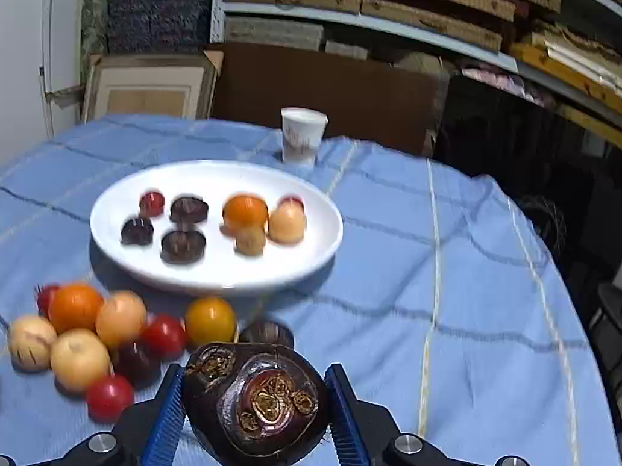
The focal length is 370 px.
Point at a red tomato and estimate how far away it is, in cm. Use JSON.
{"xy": [109, 395], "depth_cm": 20.8}
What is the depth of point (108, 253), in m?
0.292
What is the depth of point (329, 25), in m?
1.160
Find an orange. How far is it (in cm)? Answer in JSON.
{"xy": [75, 302], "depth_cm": 24.6}
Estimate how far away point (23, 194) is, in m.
0.445
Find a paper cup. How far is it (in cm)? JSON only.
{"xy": [303, 126], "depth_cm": 52.3}
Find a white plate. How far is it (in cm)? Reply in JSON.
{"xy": [223, 270], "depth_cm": 33.8}
